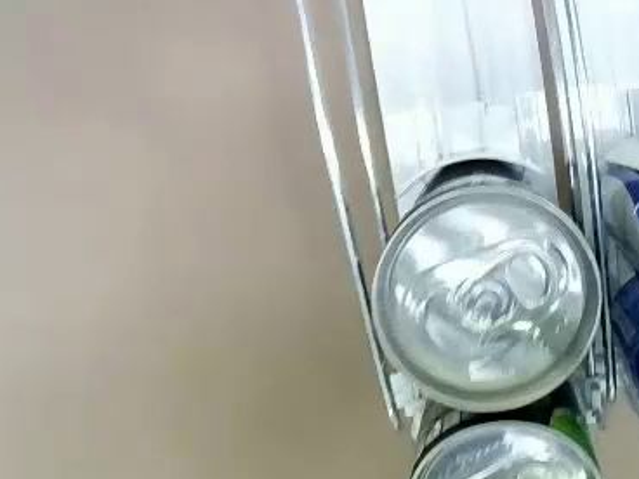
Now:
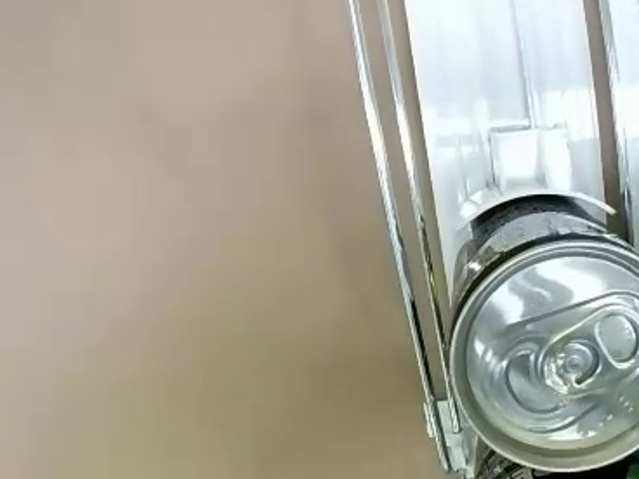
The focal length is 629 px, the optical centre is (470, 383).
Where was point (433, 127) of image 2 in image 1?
[389, 105]
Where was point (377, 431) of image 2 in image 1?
[346, 403]
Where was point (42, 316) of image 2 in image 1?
[32, 300]
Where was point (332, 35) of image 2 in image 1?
[295, 27]
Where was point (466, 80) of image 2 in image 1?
[419, 64]
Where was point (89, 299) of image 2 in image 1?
[75, 282]
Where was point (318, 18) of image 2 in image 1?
[283, 11]
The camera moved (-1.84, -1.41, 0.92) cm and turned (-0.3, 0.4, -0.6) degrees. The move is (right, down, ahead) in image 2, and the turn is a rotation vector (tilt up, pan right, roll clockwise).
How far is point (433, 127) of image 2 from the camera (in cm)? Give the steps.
Match in image 1: (389, 105)
Lens distortion: too large to triangulate
Estimated depth: about 21.7 cm
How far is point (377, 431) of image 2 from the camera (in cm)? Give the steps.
Match in image 1: (346, 403)
Lens distortion: small
With the camera's turn undone = (346, 403) rotated by (0.3, -0.4, 0.6) degrees = (341, 398)
Disparity in x = 341 - 377 = -36 px
Pixels from centre = 341 - 470 = -129 px
Depth = (focal length * move right - pixels from centre * move ahead) / disparity = (629 * (-1.84) - (-129) * 0.92) / (-36) = (-1157.36 - (-118.68)) / (-36) = -1038.68 / (-36) = 28.9 cm
